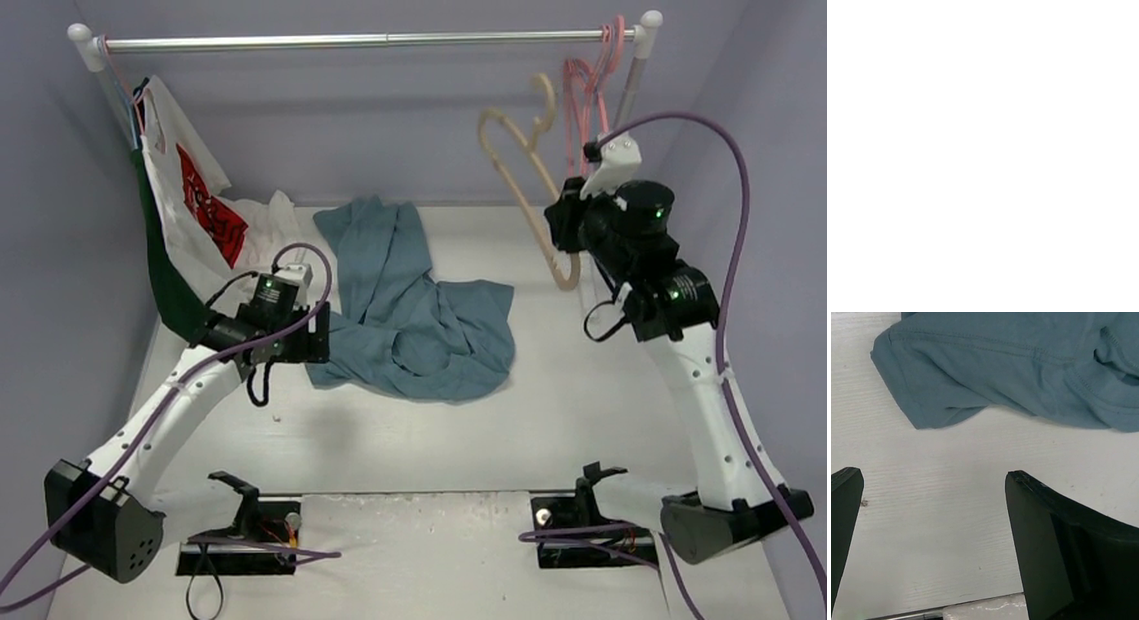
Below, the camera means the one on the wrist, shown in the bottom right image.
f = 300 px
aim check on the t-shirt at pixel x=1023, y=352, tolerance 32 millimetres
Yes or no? no
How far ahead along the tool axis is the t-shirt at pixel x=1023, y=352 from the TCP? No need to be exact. 118 millimetres more.
